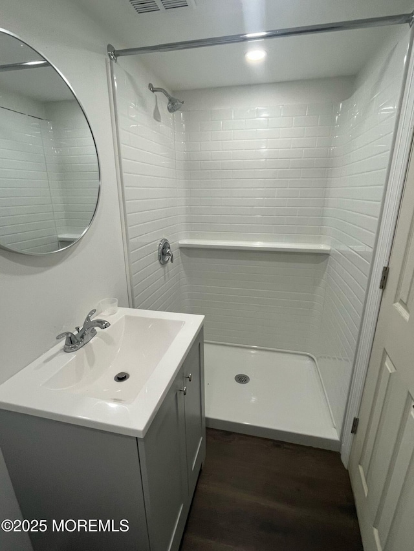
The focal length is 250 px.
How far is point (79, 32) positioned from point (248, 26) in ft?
2.54

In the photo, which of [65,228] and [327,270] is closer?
[65,228]

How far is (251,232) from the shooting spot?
86.5 inches

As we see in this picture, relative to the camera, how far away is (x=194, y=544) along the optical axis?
3.73 feet

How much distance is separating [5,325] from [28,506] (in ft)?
2.16

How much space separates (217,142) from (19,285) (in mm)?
1796

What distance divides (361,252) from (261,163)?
1133mm

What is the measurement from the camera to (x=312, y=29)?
1038 mm

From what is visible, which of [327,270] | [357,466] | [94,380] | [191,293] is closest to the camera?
[94,380]

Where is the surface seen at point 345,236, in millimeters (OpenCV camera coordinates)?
(861, -245, 1580)

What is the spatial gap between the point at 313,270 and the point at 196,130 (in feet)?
4.91

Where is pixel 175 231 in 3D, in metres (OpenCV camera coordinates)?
(-0.27, -0.37, 2.16)

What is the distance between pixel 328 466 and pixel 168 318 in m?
1.27

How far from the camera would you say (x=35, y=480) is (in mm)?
832

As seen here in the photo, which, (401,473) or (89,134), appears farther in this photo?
(89,134)

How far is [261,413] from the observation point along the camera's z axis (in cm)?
172

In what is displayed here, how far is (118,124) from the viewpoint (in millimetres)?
1276

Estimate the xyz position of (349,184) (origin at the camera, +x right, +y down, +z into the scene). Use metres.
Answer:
(0.88, -0.56, 1.58)

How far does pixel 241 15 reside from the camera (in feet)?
3.76

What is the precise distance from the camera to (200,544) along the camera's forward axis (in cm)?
113

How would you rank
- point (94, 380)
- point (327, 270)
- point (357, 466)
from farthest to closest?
point (327, 270), point (357, 466), point (94, 380)

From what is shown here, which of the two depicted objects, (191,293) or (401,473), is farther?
(191,293)

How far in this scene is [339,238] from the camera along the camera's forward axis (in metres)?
1.71
